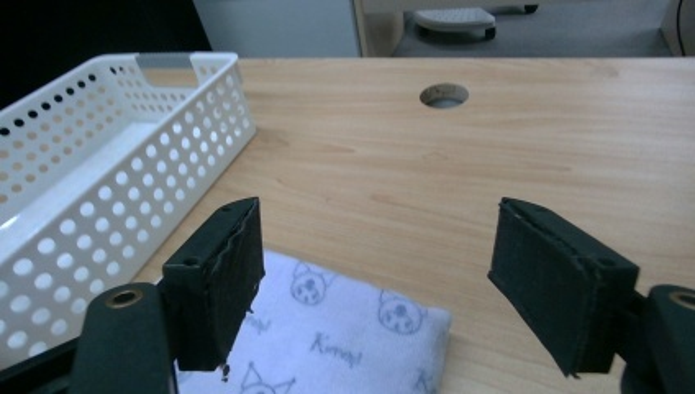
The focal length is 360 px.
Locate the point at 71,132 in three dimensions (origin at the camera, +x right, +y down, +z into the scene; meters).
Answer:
(-0.302, -0.071, 0.387)

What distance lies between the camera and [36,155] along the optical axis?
361mm

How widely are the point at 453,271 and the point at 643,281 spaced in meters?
0.103

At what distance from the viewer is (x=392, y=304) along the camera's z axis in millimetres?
177

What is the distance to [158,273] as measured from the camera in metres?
0.267

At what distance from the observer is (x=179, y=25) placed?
4.227ft

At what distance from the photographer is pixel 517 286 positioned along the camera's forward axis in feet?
0.279

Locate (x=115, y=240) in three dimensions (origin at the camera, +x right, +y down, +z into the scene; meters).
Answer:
(-0.161, 0.031, 0.247)

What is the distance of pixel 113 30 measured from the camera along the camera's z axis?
1111 mm

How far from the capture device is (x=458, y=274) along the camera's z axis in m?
0.223

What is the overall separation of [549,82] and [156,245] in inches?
15.33

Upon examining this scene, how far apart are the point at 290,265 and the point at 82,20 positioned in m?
1.246

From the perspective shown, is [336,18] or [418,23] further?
[418,23]

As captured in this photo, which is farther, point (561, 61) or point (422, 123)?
point (561, 61)

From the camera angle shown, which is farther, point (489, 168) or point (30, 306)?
point (489, 168)

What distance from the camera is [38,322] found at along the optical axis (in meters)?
0.210

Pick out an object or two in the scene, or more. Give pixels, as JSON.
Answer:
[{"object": "basket", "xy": [99, 164]}]

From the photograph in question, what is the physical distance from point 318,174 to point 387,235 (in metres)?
0.094
